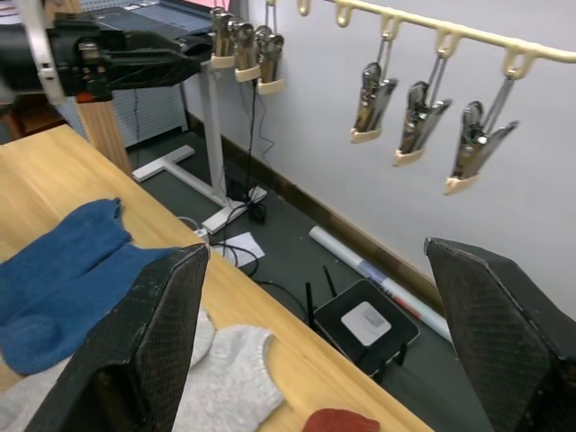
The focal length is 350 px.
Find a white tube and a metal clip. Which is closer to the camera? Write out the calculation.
White tube: at (392, 290), depth ≈ 107.3 cm
Metal clip: at (479, 143), depth ≈ 18.6 cm
Depths: 18.6 < 107.3
Answer: metal clip
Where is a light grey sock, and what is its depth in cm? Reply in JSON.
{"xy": [230, 393], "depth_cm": 28.7}
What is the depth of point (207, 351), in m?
0.309
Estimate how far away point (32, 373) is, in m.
0.291
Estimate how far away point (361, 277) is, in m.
1.118
